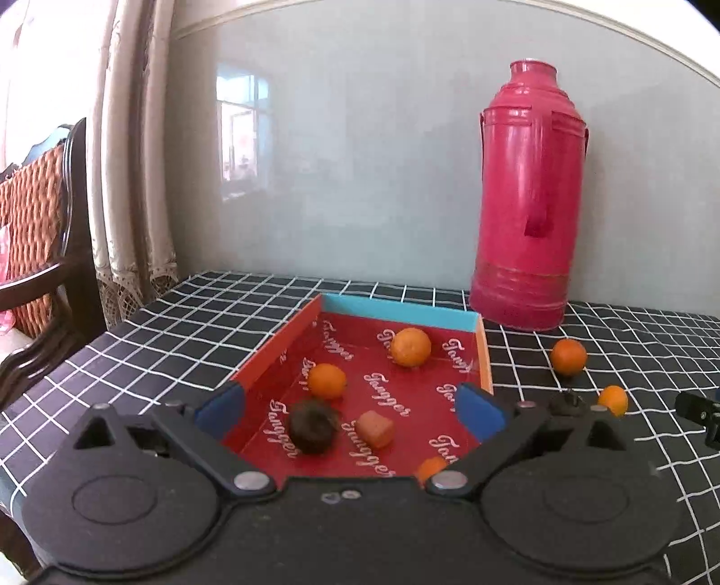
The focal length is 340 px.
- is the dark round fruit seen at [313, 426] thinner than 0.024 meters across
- no
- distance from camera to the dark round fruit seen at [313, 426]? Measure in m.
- Looks like 0.214 meters.
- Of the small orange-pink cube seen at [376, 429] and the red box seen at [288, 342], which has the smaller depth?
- It's the small orange-pink cube.
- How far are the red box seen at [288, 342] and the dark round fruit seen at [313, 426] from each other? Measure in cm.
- It's about 9.4 centimeters.
